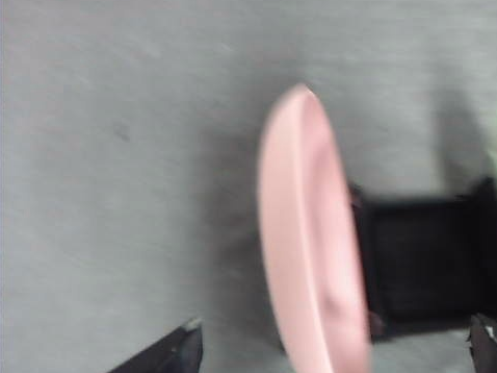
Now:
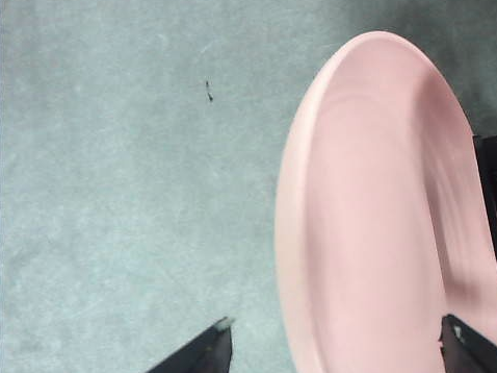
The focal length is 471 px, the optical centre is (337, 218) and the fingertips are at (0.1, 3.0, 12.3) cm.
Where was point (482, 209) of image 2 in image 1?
[358, 249]
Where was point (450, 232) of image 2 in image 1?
[333, 261]
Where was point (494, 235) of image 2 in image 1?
[365, 267]
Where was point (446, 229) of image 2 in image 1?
[330, 258]
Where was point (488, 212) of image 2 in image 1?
[361, 251]
